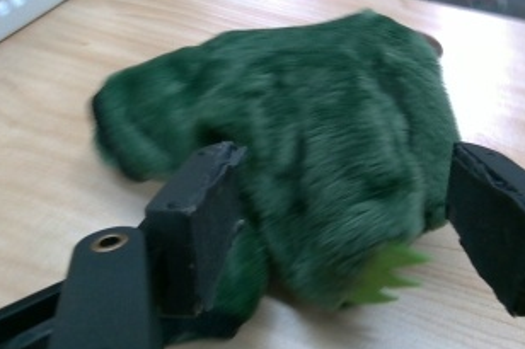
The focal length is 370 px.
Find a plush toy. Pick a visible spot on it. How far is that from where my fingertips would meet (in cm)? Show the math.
Where the fingertips would meet: at (342, 169), depth ≈ 11.2 cm
Plush toy: at (323, 94), depth ≈ 15.1 cm
Forward = object depth − fingertip depth = 15.1 − 11.2 = 3.9 cm
Right of the fingertips ≈ -0.5 cm
Down from the fingertips ≈ -2.8 cm
Straight-line distance = √(forward² + right² + down²) = √(3.9² + (-0.5)² + (-2.8)²) = 4.8 cm
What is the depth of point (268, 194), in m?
0.154
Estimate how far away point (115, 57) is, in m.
0.288
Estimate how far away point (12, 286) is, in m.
0.172
